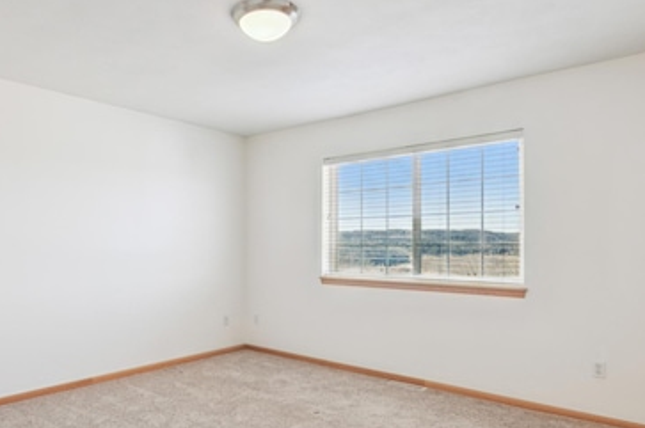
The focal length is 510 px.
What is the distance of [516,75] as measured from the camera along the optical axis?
401 cm

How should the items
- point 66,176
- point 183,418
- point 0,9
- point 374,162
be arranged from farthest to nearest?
1. point 374,162
2. point 66,176
3. point 183,418
4. point 0,9

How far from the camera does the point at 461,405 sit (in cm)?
388

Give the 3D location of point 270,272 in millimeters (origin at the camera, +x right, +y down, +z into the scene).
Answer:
(-580, 647, 5538)

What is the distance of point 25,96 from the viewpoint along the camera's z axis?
12.7 feet

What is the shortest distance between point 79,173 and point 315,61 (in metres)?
2.22

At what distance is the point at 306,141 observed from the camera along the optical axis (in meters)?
5.36

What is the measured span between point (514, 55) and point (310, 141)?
7.33ft

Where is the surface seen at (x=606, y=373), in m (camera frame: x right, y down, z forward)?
(1.89, 1.09, 3.61)

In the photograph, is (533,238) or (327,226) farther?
(327,226)

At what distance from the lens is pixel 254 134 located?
5.76 meters

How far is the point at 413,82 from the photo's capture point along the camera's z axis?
409 cm

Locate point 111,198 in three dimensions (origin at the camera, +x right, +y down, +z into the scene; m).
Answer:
(-1.90, -0.14, 4.45)

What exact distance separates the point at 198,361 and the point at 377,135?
2.83 metres

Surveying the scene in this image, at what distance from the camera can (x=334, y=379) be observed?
178 inches

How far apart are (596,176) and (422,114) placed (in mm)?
1442

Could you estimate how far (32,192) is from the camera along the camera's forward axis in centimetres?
386

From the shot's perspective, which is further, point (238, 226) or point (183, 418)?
point (238, 226)

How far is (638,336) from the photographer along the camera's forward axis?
3517mm

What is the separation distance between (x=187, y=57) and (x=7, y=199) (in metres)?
1.78

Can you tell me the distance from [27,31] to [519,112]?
3.39 m

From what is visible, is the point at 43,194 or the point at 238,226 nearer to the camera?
the point at 43,194

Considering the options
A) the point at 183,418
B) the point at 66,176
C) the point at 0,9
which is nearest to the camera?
the point at 0,9
